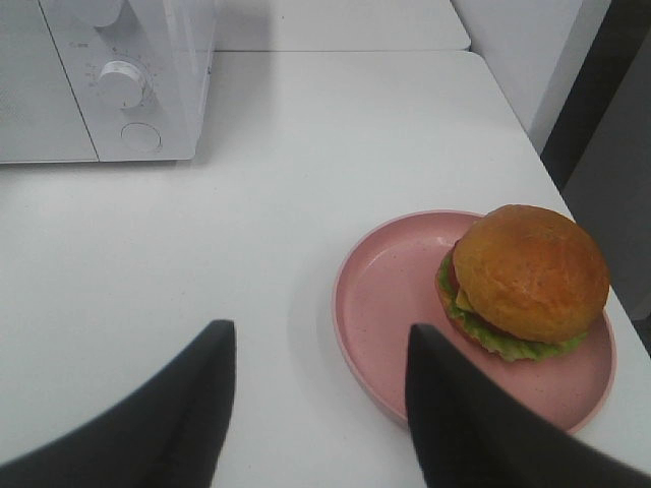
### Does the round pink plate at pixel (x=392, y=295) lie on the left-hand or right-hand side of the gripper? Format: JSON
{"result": "right"}

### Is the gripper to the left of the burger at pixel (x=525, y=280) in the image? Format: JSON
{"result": true}

